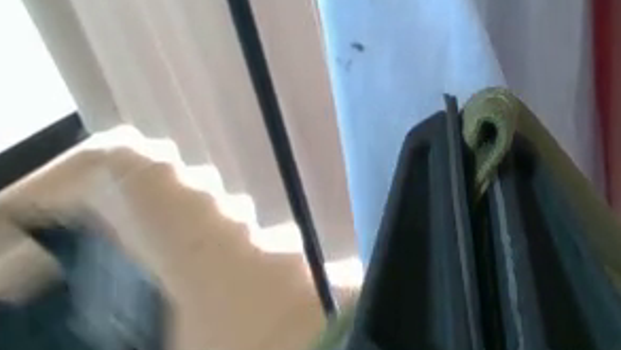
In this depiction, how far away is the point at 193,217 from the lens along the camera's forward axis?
1.537m

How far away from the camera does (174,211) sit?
1.580 meters

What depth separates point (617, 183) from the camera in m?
0.648

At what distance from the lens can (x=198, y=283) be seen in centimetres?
138.8

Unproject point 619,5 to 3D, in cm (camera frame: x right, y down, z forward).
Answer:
(25.5, -14.0, 53.3)

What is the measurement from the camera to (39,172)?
189.0cm

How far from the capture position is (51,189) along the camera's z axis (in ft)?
5.979

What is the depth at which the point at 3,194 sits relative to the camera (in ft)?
6.145

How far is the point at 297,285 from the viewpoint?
1295mm

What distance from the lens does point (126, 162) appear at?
1.751 m

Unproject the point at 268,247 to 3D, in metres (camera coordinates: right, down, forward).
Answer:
(-0.076, 0.143, 1.389)
